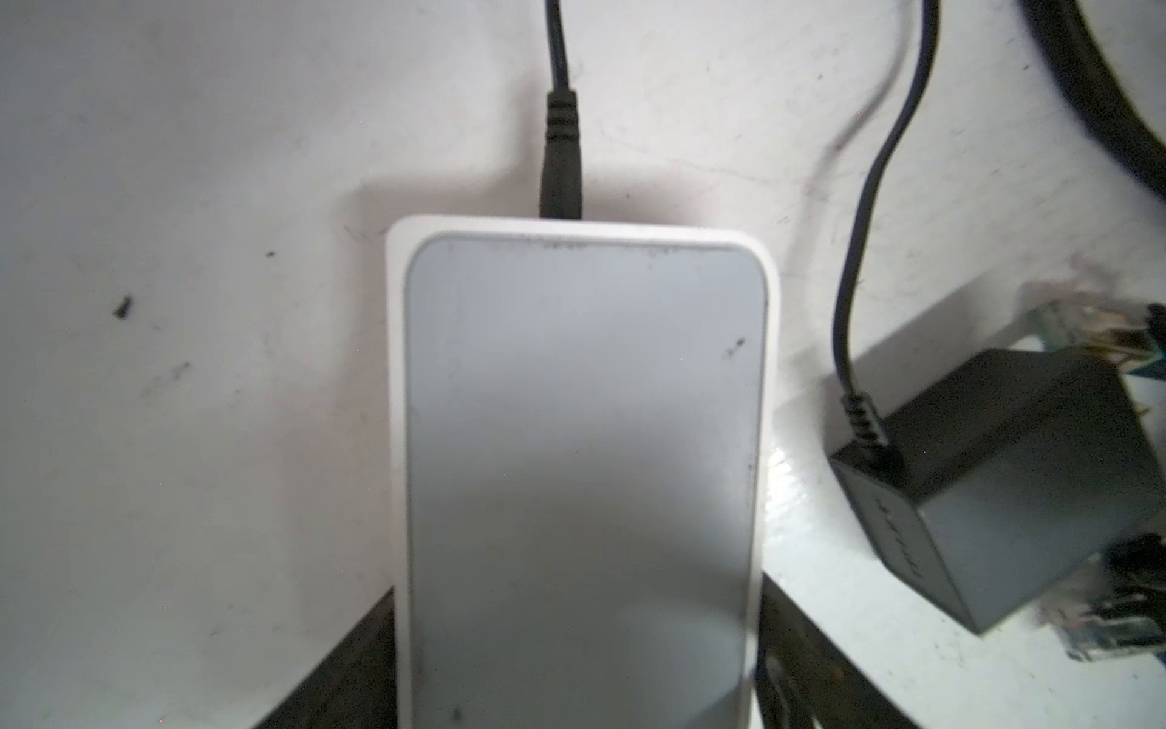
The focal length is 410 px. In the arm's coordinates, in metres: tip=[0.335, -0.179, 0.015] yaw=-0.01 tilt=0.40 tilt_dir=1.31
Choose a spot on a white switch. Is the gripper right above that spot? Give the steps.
White switch: pixel (580, 472)
Spot straight below the gripper: (576, 592)
Error right in the image: about -0.001 m
Error up in the image: about 0.033 m
Image right, in the arm's axes = (cos(yaw), sin(yaw)) = (cos(-0.01), sin(-0.01)) = (1.000, -0.010)
Image up, in the arm's axes = (-sin(yaw), cos(yaw)) = (0.010, 1.000)
Move = error right * image right + error up * image up = -0.001 * (1.000, -0.010) + 0.033 * (0.010, 1.000) = (-0.001, 0.033) m
Target = tip + move = (0.335, -0.179) + (-0.001, 0.033) = (0.334, -0.146) m
Distance to move = sqrt((-0.001)^2 + 0.033^2) = 0.033 m
Lined up (within 0.02 m)? 0.033 >= 0.02, so no
